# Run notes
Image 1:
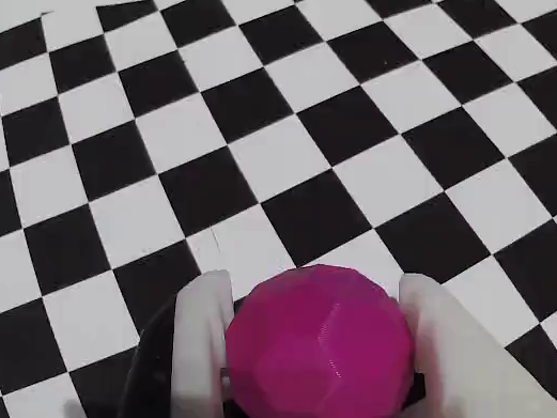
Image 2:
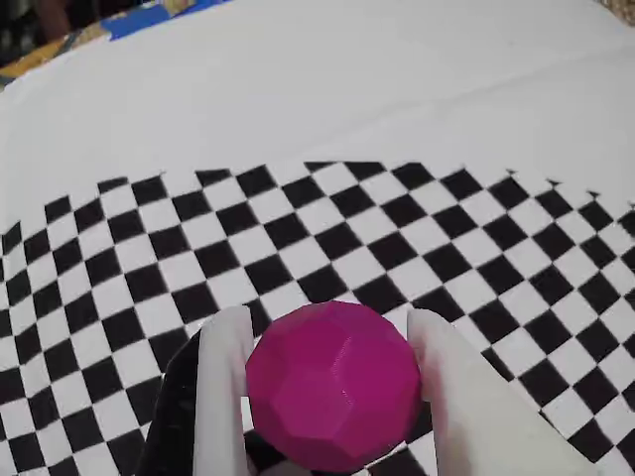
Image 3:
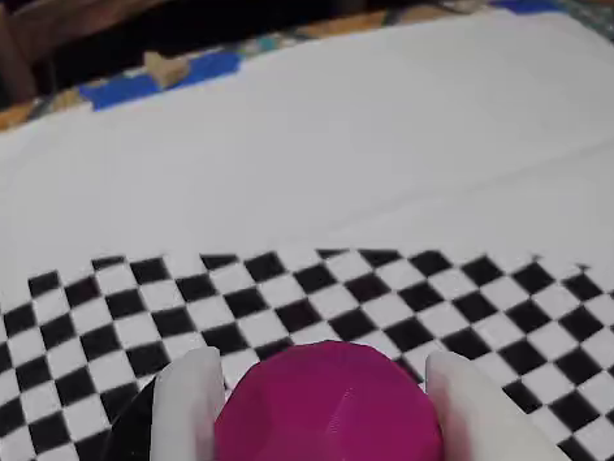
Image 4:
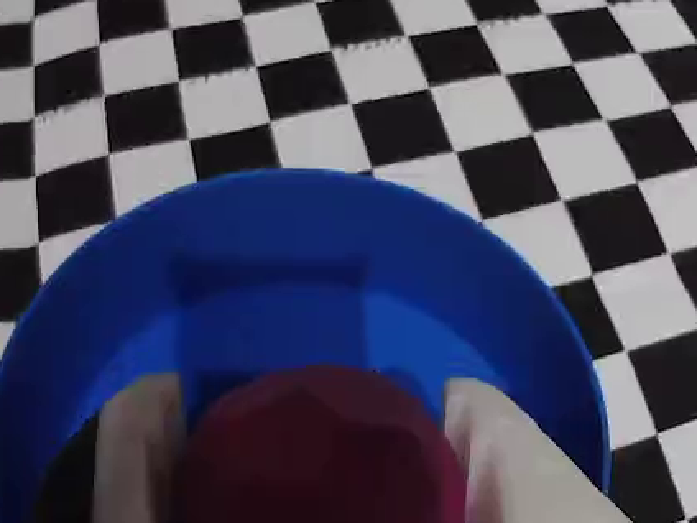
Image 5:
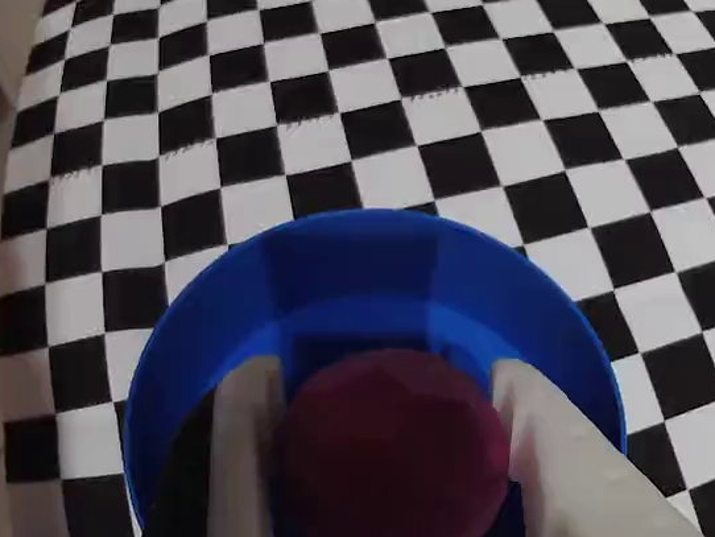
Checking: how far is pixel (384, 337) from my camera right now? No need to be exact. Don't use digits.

Nineteen centimetres.

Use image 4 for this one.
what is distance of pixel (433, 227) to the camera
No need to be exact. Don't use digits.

Seventeen centimetres.

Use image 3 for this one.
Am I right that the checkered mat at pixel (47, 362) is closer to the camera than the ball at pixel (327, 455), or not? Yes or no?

No.

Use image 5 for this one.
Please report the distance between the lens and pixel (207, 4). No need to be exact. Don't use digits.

Twenty-seven centimetres.

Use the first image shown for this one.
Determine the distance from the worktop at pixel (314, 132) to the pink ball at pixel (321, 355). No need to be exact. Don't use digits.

Seven centimetres.

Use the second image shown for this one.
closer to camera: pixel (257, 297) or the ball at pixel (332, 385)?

The ball at pixel (332, 385).

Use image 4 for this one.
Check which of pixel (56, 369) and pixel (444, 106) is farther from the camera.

Pixel (444, 106).

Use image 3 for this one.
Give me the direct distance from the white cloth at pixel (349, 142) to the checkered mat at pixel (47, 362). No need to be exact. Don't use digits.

Twenty-five centimetres.

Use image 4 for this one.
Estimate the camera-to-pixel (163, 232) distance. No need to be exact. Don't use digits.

Seventeen centimetres.

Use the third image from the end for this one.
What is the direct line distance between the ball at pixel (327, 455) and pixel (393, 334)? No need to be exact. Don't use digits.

Twenty-six centimetres.

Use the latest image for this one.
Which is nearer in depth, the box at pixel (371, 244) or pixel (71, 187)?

The box at pixel (371, 244).

